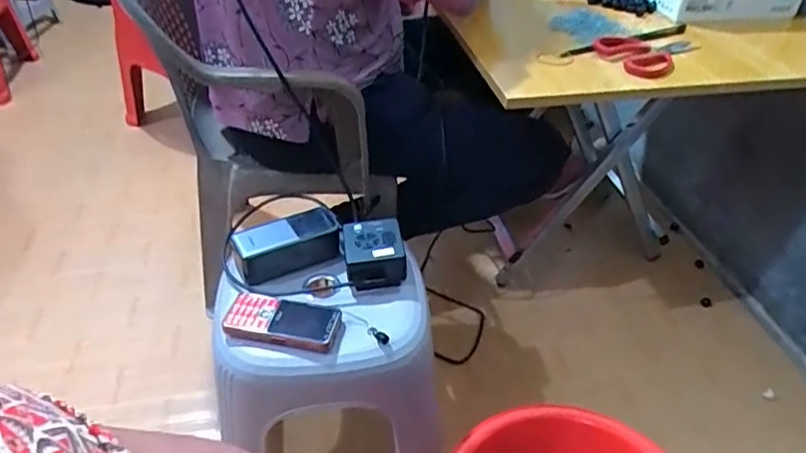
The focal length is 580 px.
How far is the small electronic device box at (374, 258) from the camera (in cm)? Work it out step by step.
Edges: (375, 219), (375, 289)
Actual size across the line of sight ≈ 8.8 cm
Size in the image = 289 - 219 = 70 px
Depth = focal length · actual size / size in the image = 580 · 8.8 / 70 = 72.9 cm
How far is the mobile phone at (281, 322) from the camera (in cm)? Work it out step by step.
Edges: (227, 312), (338, 332)
Actual size across the line of sight ≈ 12.9 cm
Size in the image = √((338 - 227)² + (332 - 312)²) = 113 px
Depth = focal length · actual size / size in the image = 580 · 12.9 / 113 = 66.2 cm
